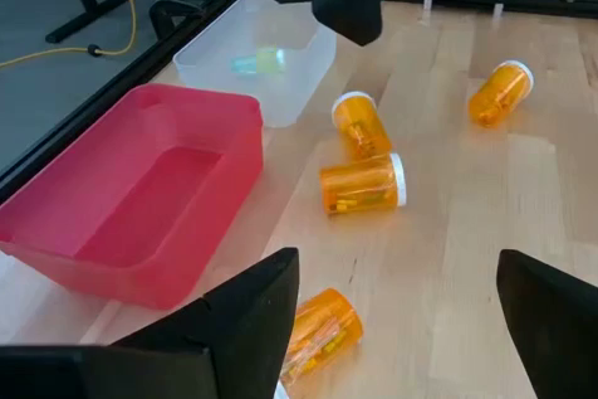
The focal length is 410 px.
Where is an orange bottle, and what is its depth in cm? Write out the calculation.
Location: (354, 117)
Endpoints: (340, 133), (379, 118)
Apparent size = sqrt((379 - 340)^2 + (133 - 118)^2) = 42 px
Actual size ≈ 4.1 cm
Depth = focal length * actual size / apparent size = 410 * 4.1 / 42 = 40.0 cm
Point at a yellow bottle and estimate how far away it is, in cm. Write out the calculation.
Location: (505, 89)
Endpoints: (478, 122), (525, 65)
Apparent size = sqrt((525 - 478)^2 + (122 - 65)^2) = 74 px
Actual size ≈ 8.0 cm
Depth = focal length * actual size / apparent size = 410 * 8.0 / 74 = 44.3 cm
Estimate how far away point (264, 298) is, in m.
0.082
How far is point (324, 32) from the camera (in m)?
0.476
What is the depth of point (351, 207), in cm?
34.5
